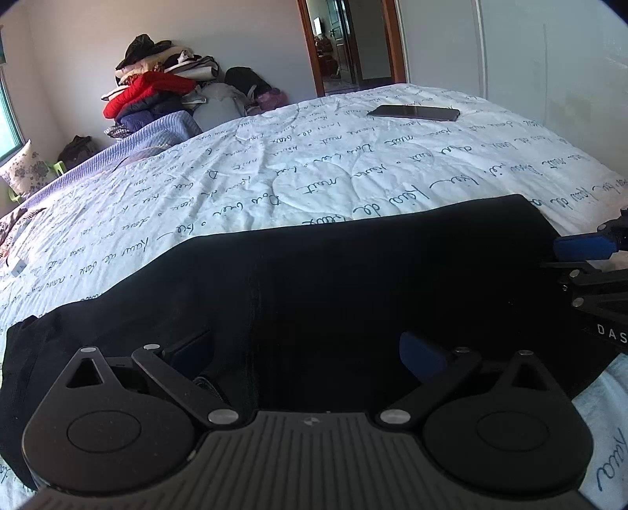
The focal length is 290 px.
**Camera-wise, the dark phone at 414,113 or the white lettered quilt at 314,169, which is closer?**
I'd say the white lettered quilt.

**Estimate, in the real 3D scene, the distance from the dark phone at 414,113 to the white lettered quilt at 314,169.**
Around 0.255 m, point to point.

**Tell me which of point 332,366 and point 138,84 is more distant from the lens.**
I'd go with point 138,84.

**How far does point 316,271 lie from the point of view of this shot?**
That's 0.194 m.

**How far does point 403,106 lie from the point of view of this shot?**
Approximately 0.492 m.

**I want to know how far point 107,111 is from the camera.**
About 1.627 m.

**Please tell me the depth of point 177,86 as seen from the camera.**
Around 1.664 m.

